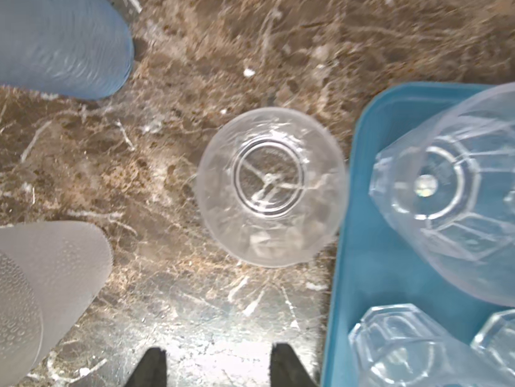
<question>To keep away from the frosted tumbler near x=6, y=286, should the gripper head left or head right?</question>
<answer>Right.</answer>
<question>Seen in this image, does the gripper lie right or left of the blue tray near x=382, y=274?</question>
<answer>Left.</answer>
